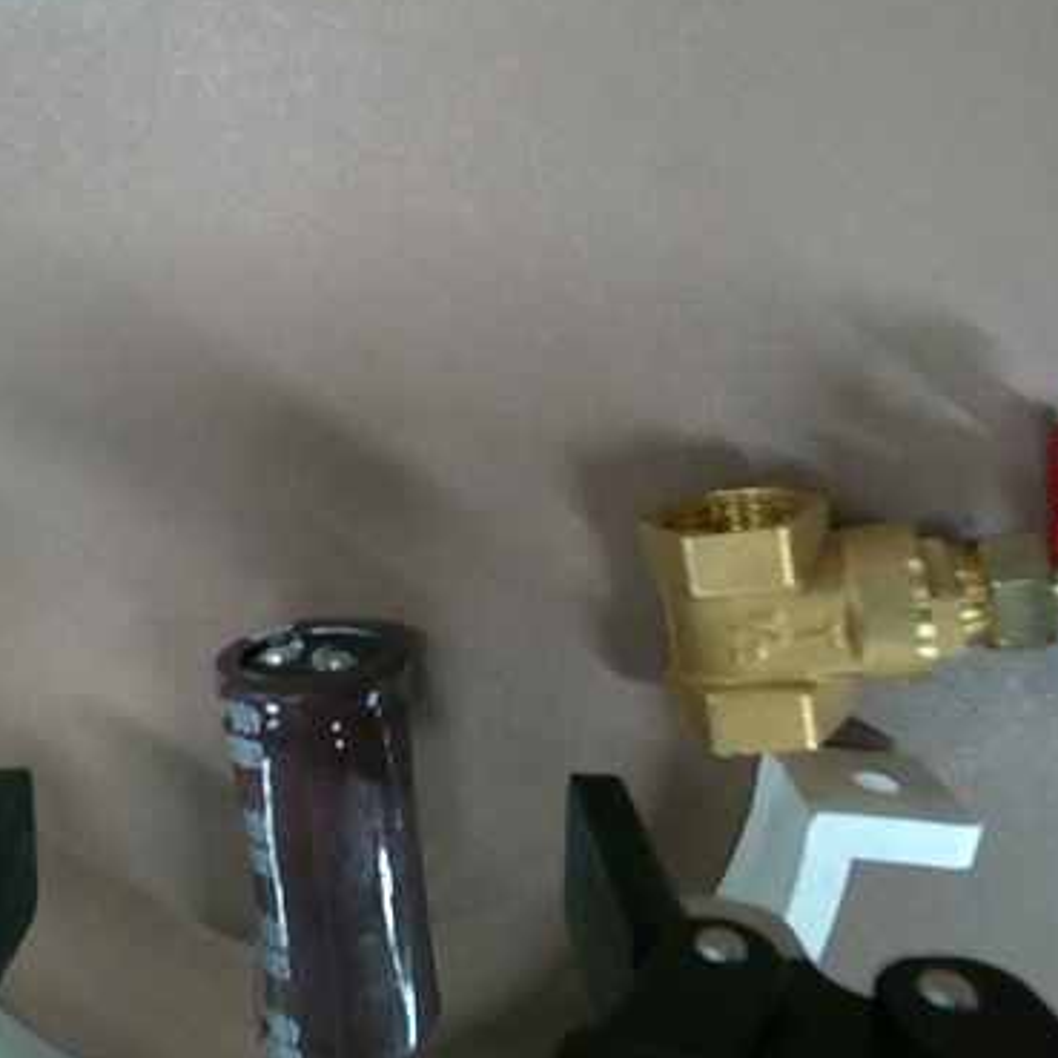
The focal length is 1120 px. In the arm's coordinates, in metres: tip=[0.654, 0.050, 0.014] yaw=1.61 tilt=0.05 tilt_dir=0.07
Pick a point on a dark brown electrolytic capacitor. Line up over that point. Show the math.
Dark brown electrolytic capacitor: pixel (331, 881)
Spot straight below the gripper: (297, 850)
Offset right in the image ≈ 0.005 m
Offset up in the image ≈ -0.001 m
Image right, in the arm's axes = (cos(yaw), sin(yaw)) = (cos(1.61), sin(1.61)) = (-0.039, 0.999)
Image up, in the arm's axes = (-sin(yaw), cos(yaw)) = (-0.999, -0.039)
Move = offset right × image right + offset up × image up = 0.005 × (-0.039, 0.999) + (-0.001) × (-0.999, -0.039) = (0.001, 0.005) m
Target = tip + move = (0.654, 0.050) + (0.001, 0.005) = (0.655, 0.055) m
Distance to move = √(0.001² + 0.005²) = 0.005 m
Lined up already (within 0.02 m)? 0.005 < 0.02, so yes
